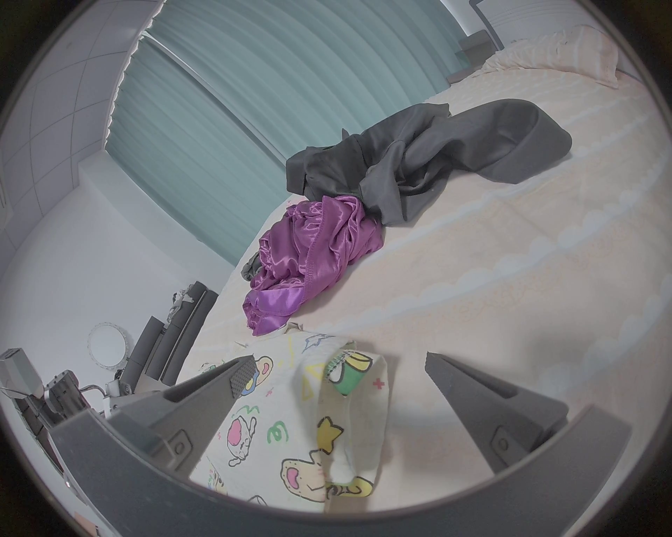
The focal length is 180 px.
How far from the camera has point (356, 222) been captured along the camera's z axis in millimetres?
188

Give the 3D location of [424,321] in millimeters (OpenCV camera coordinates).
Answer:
(62, 36, 117)

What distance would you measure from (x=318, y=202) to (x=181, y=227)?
250.9cm

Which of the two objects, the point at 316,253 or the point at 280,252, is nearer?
the point at 316,253

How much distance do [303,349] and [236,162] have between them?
1820mm

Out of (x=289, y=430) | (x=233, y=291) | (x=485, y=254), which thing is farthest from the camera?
(x=233, y=291)

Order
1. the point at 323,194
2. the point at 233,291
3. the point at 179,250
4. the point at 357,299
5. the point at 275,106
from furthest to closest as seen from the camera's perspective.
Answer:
the point at 179,250, the point at 275,106, the point at 233,291, the point at 323,194, the point at 357,299

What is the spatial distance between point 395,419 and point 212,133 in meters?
1.977

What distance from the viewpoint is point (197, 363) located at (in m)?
0.403

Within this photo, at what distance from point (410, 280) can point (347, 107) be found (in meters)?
1.449

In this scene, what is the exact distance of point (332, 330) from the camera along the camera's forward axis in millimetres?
172

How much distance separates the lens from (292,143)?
4.007 ft

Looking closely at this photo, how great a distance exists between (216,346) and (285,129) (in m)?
1.473

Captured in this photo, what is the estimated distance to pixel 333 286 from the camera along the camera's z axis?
8.45 inches

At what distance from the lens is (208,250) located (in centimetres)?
205.8

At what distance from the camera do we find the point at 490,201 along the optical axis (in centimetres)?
12.9

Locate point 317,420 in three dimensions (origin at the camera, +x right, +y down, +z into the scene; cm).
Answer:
(-0.9, 7.7, 7.6)

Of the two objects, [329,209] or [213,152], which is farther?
[213,152]

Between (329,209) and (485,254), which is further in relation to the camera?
(329,209)

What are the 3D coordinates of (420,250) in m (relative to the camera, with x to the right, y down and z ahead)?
(0.079, -0.018, 0.158)

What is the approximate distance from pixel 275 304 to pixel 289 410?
16.0 cm

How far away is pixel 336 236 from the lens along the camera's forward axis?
0.204 metres

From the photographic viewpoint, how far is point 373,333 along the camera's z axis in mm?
139
